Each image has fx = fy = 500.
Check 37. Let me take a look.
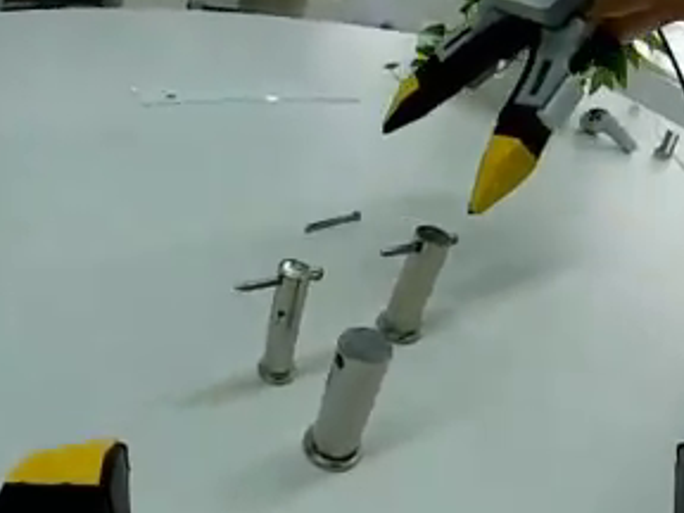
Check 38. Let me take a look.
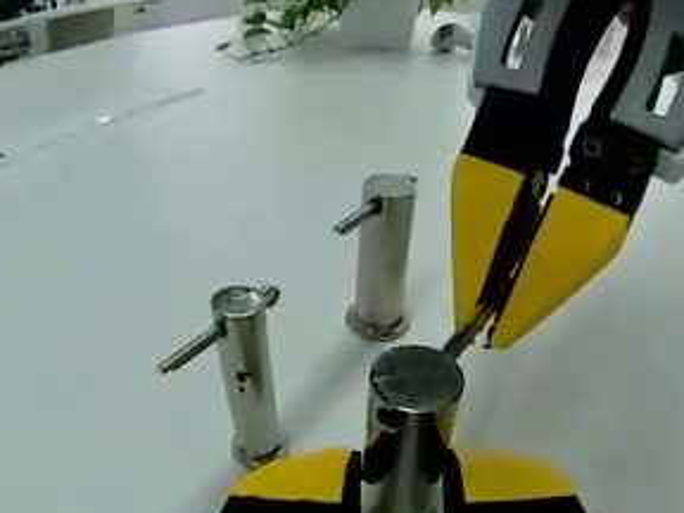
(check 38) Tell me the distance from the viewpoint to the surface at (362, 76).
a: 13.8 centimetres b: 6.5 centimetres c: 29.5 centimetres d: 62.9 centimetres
d
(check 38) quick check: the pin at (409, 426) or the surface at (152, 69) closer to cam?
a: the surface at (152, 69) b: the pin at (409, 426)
b
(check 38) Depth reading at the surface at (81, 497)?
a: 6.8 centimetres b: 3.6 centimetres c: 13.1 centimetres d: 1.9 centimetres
c
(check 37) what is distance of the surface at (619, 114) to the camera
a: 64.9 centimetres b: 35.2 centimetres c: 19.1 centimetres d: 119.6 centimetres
d
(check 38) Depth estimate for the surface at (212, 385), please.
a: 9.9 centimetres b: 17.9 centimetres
b
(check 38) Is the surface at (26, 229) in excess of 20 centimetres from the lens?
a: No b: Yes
b
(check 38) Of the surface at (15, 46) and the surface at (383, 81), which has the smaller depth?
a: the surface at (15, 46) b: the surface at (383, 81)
b
